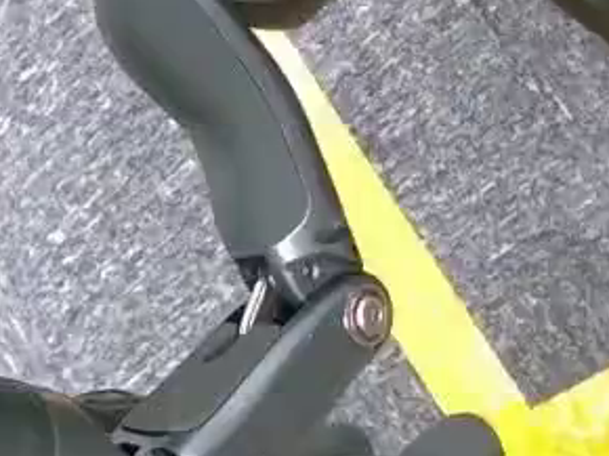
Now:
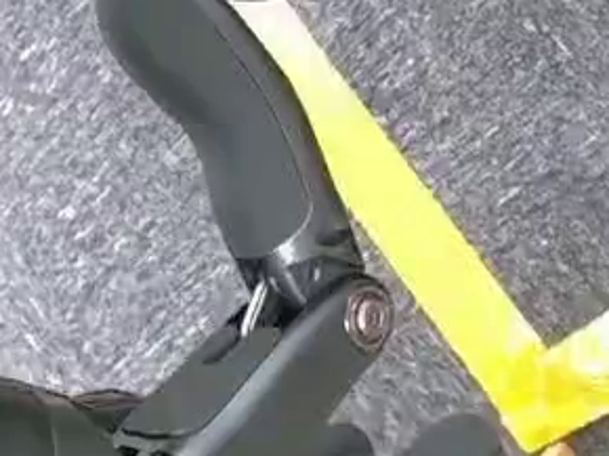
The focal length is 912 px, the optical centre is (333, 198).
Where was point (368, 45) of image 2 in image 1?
[370, 91]
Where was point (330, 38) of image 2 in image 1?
[332, 82]
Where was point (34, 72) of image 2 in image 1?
[33, 93]
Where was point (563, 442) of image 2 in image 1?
out of view
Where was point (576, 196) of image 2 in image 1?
[568, 258]
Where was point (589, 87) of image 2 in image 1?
[587, 150]
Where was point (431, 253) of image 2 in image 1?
[420, 303]
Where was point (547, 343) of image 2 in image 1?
[530, 403]
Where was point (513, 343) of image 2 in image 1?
[496, 401]
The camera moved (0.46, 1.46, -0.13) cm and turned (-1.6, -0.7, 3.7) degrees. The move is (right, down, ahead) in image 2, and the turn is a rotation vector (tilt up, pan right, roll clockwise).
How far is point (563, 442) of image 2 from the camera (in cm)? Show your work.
In image 1: out of view, so can't triangulate
Depth by eye ≈ 67.0 cm
